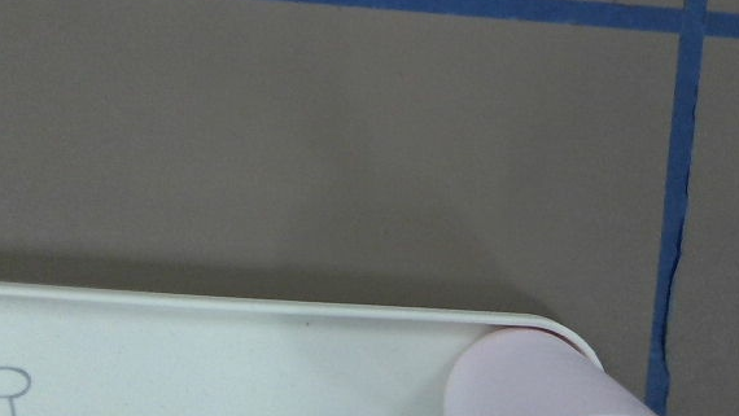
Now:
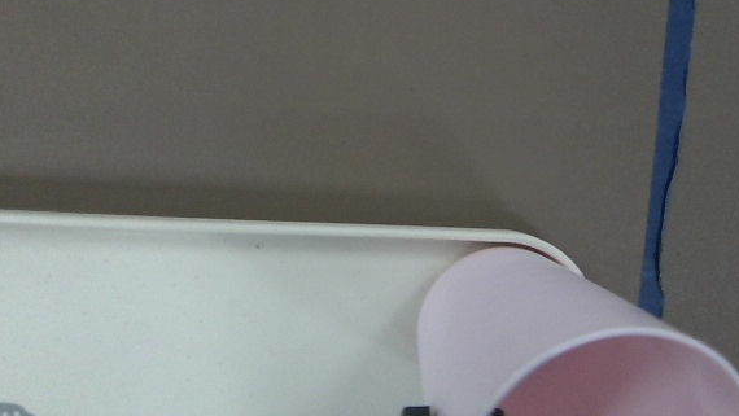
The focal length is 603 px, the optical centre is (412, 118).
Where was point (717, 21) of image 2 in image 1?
[715, 132]
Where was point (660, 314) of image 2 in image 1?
[666, 395]
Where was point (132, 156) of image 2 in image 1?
[204, 242]
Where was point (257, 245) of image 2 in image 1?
[308, 323]
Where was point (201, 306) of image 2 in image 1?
[257, 376]
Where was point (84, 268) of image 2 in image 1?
[157, 340]
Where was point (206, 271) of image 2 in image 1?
[263, 345]
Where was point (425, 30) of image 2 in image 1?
[460, 137]
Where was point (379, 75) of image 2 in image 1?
[419, 175]
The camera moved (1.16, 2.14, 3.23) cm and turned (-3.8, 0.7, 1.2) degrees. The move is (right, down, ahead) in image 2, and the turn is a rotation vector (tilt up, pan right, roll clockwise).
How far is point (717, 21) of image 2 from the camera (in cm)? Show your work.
Match in image 1: (715, 132)
Lens distortion: small
With the camera's turn undone = (715, 132) rotated by (3.8, -0.7, -1.2) degrees = (706, 86)
Disparity in y = 86 − 21 = 65 px
Pixels from centre = 86 − 118 = -32 px
Depth = (focal length × move down − pixels from centre × move ahead) ÷ disparity = (603 × 2.14 − (-32) × 3.23) ÷ 65 = (1290.42 − (-103.36)) ÷ 65 = 1393.78 ÷ 65 = 21.4 cm
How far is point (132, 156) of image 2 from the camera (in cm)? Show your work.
Match in image 1: (204, 242)
Lens distortion: small
With the camera's turn undone = (204, 242) rotated by (3.8, -0.7, -1.2) degrees = (200, 206)
Disparity in x = 200 − 132 = 68 px
Pixels from centre = 200 − 412 = -212 px
Depth = (focal length × move right − pixels from centre × move ahead) ÷ disparity = (603 × 1.16 − (-212) × 3.23) ÷ 68 = (699.48 − (-684.76)) ÷ 68 = 1384.24 ÷ 68 = 20.4 cm
